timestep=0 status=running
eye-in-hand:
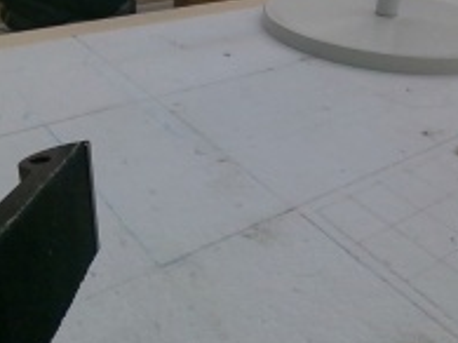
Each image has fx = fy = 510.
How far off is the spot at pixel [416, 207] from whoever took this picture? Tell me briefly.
About 225 mm from the camera.
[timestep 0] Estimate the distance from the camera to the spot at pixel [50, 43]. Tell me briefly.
Approximately 384 mm.
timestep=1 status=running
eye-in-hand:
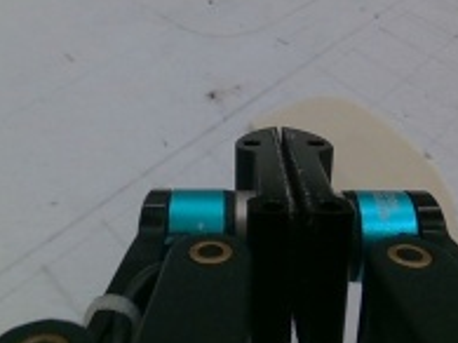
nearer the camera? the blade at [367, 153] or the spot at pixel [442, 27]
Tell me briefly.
The blade at [367, 153].
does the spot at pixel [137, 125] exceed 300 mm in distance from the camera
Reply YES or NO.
NO
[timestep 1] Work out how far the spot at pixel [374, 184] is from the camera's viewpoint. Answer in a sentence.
I'd estimate 162 mm.
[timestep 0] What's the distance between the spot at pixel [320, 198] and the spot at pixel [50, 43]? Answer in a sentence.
I get 259 mm.
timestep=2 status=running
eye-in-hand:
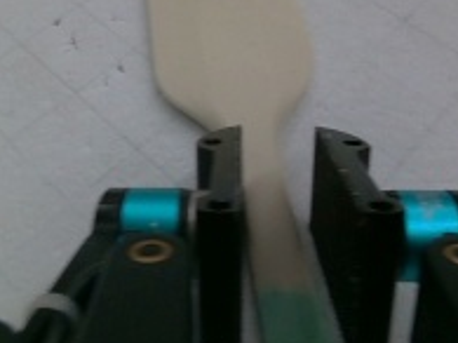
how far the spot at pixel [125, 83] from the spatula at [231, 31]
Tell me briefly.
Estimated: 33 mm.
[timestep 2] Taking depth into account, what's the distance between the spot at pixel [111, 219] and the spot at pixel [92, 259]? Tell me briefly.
approx 7 mm
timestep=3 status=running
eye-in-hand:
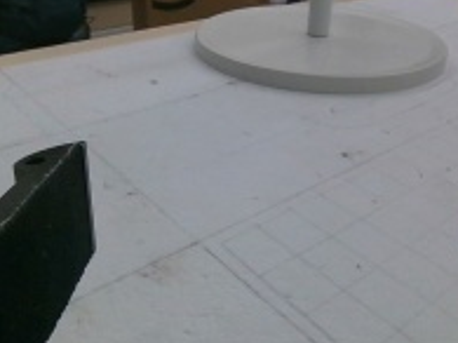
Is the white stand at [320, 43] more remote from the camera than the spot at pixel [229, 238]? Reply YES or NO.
YES
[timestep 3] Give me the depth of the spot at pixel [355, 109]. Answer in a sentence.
I'd estimate 332 mm.
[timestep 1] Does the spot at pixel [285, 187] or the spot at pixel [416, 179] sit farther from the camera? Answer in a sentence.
The spot at pixel [416, 179], it's more distant.
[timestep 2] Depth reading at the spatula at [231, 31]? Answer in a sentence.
The depth is 143 mm.
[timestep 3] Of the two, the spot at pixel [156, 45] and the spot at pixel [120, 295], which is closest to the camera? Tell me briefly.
Should be the spot at pixel [120, 295].
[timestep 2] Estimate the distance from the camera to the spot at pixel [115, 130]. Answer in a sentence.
It's roughly 127 mm from the lens.
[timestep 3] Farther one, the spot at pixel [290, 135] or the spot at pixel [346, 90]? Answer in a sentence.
I think the spot at pixel [346, 90].
